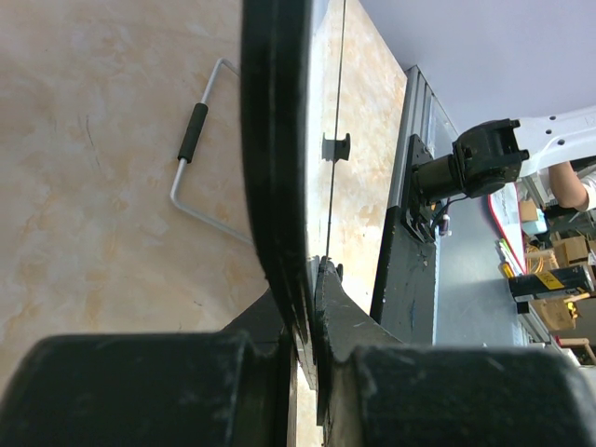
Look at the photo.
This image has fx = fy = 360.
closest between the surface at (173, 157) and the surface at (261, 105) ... surface at (261, 105)
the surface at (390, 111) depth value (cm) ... 58.2
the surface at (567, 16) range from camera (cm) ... 62.2
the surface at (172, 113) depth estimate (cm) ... 27.0
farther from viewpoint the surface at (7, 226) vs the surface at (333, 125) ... surface at (333, 125)
